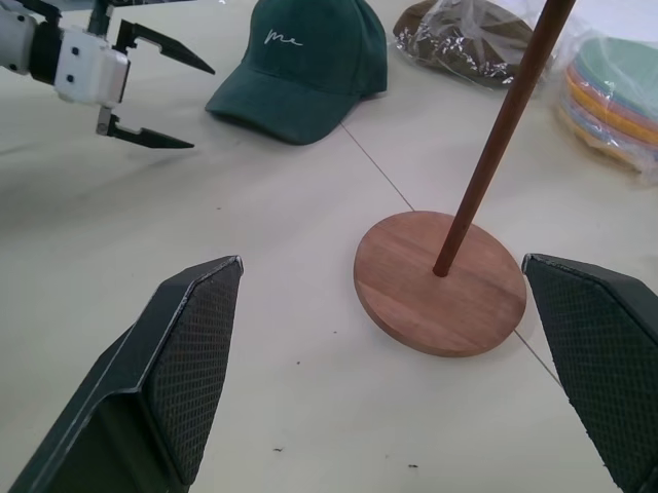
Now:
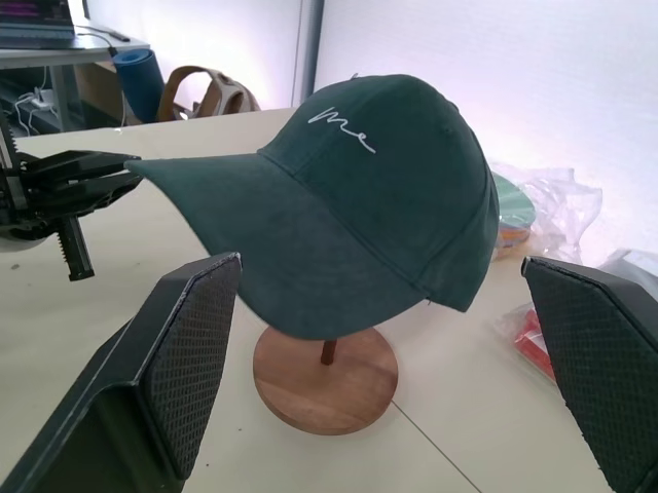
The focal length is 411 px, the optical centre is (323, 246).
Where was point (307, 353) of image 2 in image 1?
[418, 261]
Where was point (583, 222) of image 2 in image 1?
out of view
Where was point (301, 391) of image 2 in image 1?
[408, 302]
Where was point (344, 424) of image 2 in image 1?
[456, 347]
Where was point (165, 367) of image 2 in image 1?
on the gripper
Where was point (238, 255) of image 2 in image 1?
on the gripper
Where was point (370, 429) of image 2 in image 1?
[486, 357]
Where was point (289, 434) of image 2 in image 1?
[390, 347]
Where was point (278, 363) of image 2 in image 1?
[383, 266]
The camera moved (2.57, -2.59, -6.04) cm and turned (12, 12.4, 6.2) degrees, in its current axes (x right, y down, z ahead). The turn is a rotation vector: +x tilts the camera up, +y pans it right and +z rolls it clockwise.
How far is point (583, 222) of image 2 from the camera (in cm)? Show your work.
In image 1: out of view, so can't triangulate
Estimated depth ≈ 60.3 cm
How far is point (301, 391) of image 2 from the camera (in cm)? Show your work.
In image 1: (408, 302)
Lens distortion: small
Corrected for the turn = (408, 302) rotated by (-12, -12.4, -6.2) degrees = (330, 386)
Shift in x = 330 - 301 = 29 px
Pixels from centre = 330 - 323 = 7 px
Depth = (focal length * move right - pixels from centre * move ahead) / shift = (411 * 2.57 - 7 * (-6.04)) / 29 = (1056.27 - (-42.28)) / 29 = 1098.55 / 29 = 37.9 cm
